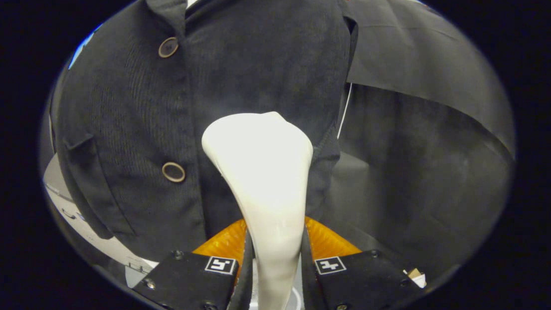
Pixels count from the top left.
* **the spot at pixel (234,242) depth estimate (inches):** 3.7
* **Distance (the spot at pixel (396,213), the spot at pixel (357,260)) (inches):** 25.6
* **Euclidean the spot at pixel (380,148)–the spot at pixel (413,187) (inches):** 9.4
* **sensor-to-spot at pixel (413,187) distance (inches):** 16.9
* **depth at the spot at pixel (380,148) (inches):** 22.1
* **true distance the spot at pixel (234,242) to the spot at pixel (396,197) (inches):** 26.2
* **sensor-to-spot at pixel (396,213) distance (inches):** 18.8
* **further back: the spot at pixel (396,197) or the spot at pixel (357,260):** spot at pixel (396,197)
